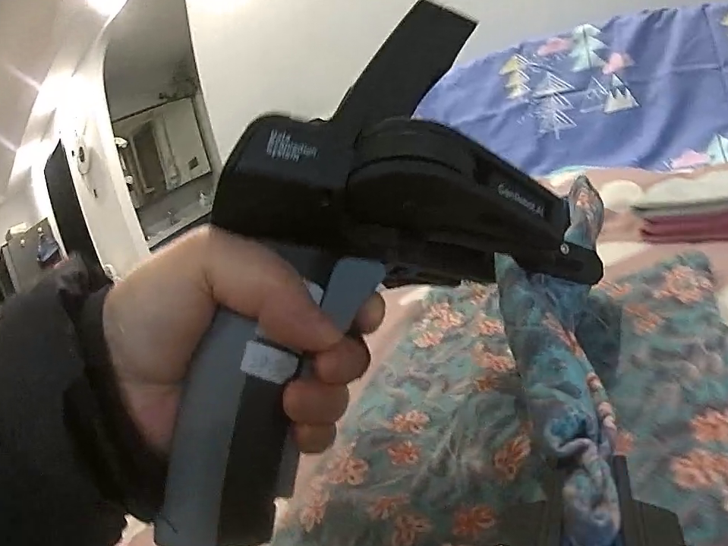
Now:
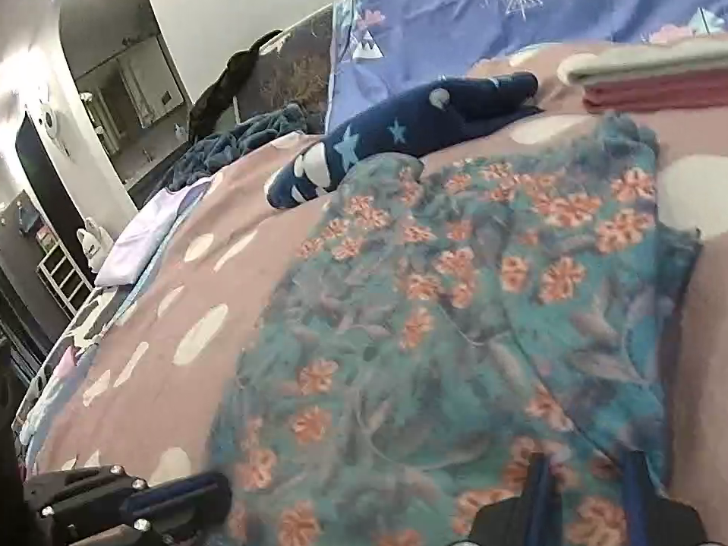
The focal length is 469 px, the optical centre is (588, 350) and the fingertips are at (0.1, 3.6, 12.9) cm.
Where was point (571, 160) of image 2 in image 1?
[646, 282]
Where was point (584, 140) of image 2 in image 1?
[655, 267]
